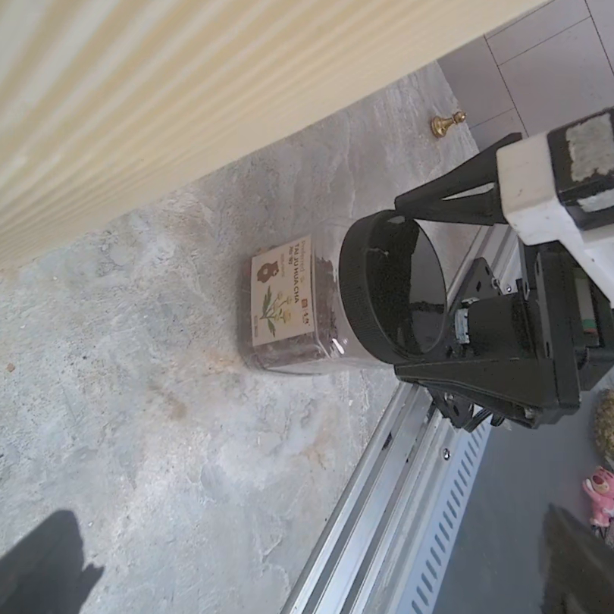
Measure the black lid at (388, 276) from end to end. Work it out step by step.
Physical size ~ 8.3 cm
Edge pixels: (370, 215), (414, 359)
Size in the image = sqrt((414 - 370)**2 + (359 - 215)**2) = 151 px
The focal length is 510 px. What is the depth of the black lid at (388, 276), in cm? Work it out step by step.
Distance = focal length * physical size / size in the image = 510 * 8.3 / 151 = 28.0 cm
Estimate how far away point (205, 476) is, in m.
0.30
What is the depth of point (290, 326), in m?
0.31
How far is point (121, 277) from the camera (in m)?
0.29
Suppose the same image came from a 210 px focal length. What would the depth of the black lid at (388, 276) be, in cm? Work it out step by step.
Distance = focal length * physical size / size in the image = 210 * 8.3 / 151 = 11.5 cm
